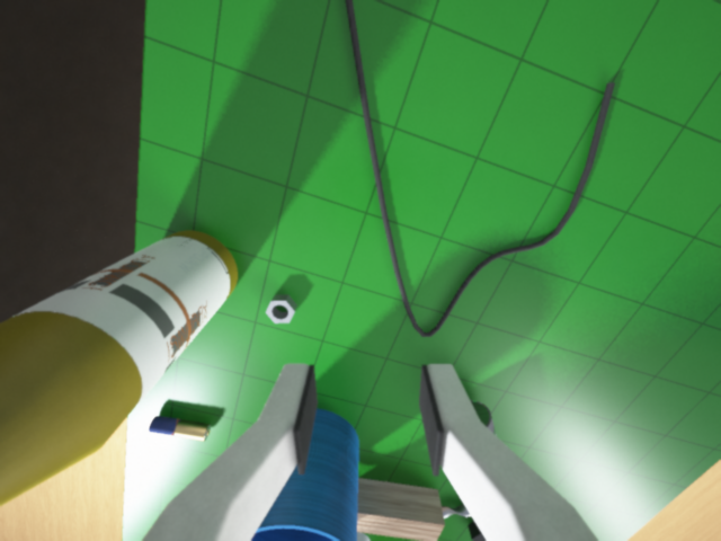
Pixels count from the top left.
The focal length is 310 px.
Q: Would the bottle located at (100, 353) be farther from the viewpoint than the nut located at (279, 315)? Return a boolean.
A: False
Q: quick check: the surface at (579, 353) or the block located at (399, 511) closer to cam? Reply in plain English.
A: The surface at (579, 353) and the block located at (399, 511) differ in depth, and the closer of them is the surface at (579, 353).
Q: Any idea how far the battery located at (179, 427) is from the bottle located at (100, 353) (cm)? Reply in plain English.
A: From the battery located at (179, 427) to the bottle located at (100, 353) it is 21.1 centimetres.
Q: Distance from the nut located at (279, 315) to the mug located at (319, 489) (cm)? Reply in plain English.
A: The distance from the mug located at (319, 489) to the nut located at (279, 315) is 12.9 centimetres.
Q: What depth does the camera see the battery located at (179, 427) at (cm)? Reply in plain English.
A: The camera sees the battery located at (179, 427) at a depth of 28.6 centimetres.
